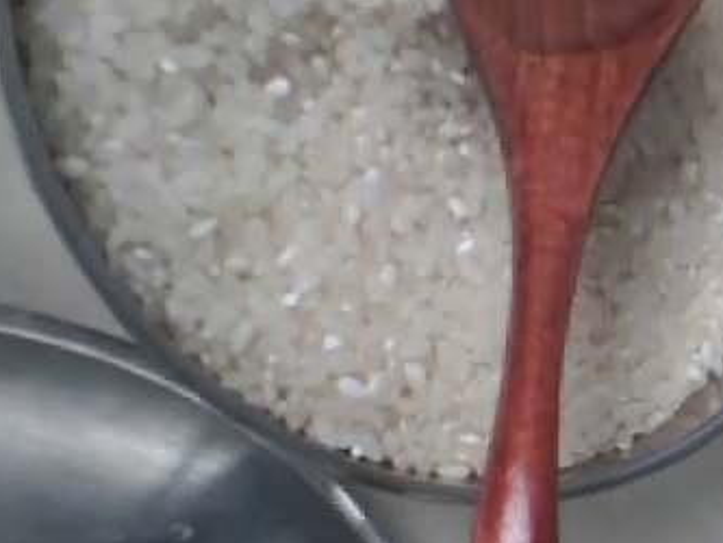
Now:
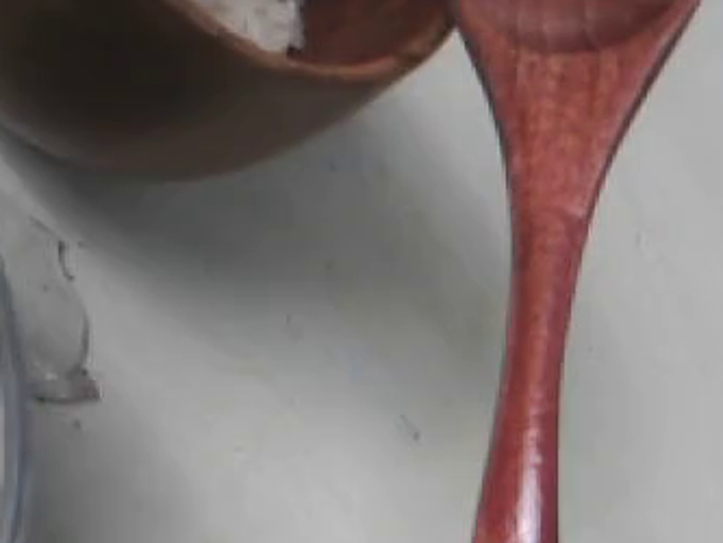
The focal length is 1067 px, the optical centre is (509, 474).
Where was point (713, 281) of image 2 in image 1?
out of view
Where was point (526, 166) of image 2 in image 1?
moved
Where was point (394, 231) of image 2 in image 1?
out of view
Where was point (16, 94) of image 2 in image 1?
out of view
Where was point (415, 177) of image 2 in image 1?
out of view
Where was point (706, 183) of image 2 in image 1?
out of view
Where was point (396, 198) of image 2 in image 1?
out of view
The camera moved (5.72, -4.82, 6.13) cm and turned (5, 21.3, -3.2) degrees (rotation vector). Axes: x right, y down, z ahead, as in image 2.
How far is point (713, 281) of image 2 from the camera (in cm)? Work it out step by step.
In image 1: out of view, so can't triangulate
Depth by eye ≈ 32.8 cm
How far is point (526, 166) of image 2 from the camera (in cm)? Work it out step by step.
In image 1: it moved, so can't triangulate
Depth by eye ≈ 12.4 cm
